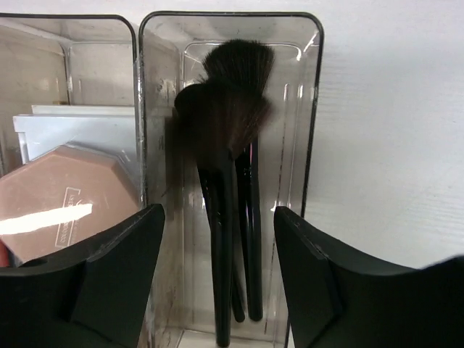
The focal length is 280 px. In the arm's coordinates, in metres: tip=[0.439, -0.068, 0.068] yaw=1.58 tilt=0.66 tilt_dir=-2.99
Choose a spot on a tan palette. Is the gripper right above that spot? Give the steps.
Tan palette: pixel (65, 199)
Going straight down, the gripper lands at: (221, 202)
Error right in the image: about -0.070 m
Error up in the image: about 0.011 m
Image right, in the arm's axes = (cos(yaw), sin(yaw)) = (cos(1.58), sin(1.58)) = (-0.009, 1.000)
Image up, in the arm's axes = (-sin(yaw), cos(yaw)) = (-1.000, -0.009)
Move = error right * image right + error up * image up = -0.070 * (-0.009, 1.000) + 0.011 * (-1.000, -0.009) = (-0.010, -0.070) m
Goal = tip + move = (0.439, -0.068) + (-0.010, -0.070) = (0.429, -0.138) m
Distance to move = sqrt((-0.010)^2 + (-0.070)^2) = 0.071 m
Lined up (within 0.02 m)? 0.071 >= 0.02, so no
